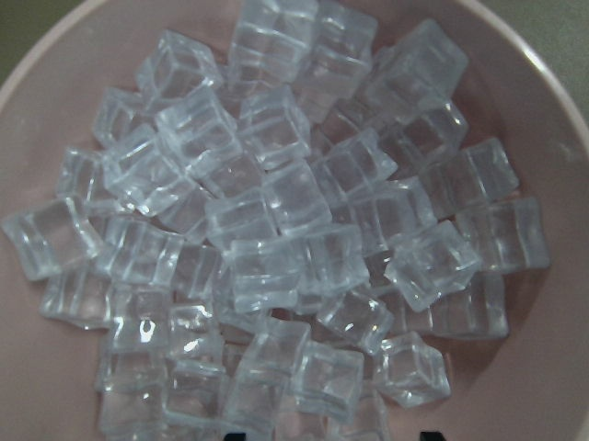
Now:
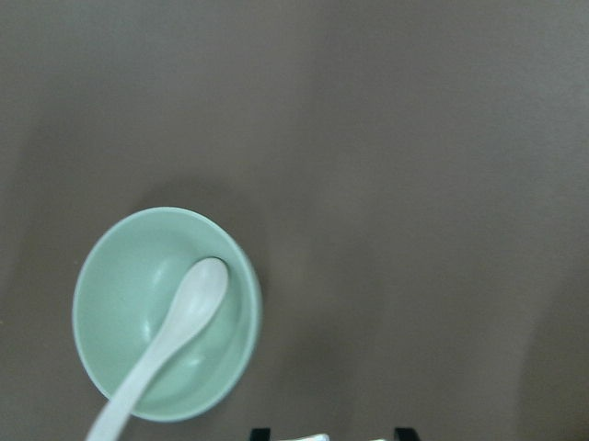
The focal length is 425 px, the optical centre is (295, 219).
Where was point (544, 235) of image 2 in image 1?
out of view
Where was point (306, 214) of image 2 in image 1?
out of view
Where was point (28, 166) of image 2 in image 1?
out of view
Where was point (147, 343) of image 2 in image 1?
out of view
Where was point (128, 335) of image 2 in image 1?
out of view
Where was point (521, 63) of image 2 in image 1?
out of view
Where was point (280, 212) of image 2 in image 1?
out of view
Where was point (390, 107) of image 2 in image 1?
out of view
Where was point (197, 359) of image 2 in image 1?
out of view
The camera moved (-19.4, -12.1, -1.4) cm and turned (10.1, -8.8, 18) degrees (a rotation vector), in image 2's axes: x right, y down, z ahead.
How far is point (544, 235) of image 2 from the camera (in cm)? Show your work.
Match in image 1: out of view, so can't triangulate
Estimated depth ~ 27.2 cm
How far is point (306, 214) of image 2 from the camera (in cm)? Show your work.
Match in image 1: out of view, so can't triangulate
Estimated depth ~ 31.5 cm
